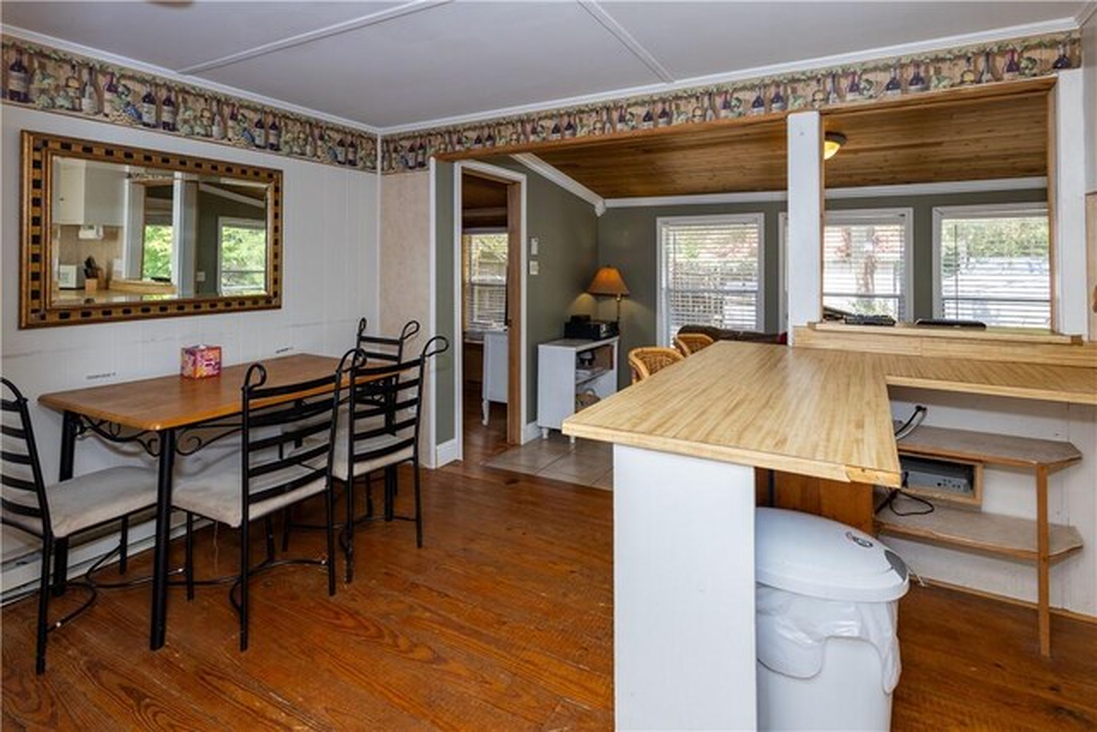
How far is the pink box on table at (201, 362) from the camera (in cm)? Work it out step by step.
Opposite edges: (180, 362), (222, 362)
Actual size ≈ 19.7 cm
Size in pixels = 222 - 180 = 42 px
Focal length ≈ 600 px
Distance from the camera = focal length × actual size / size in pixels = 600 × 19.7 / 42 = 281.4 cm
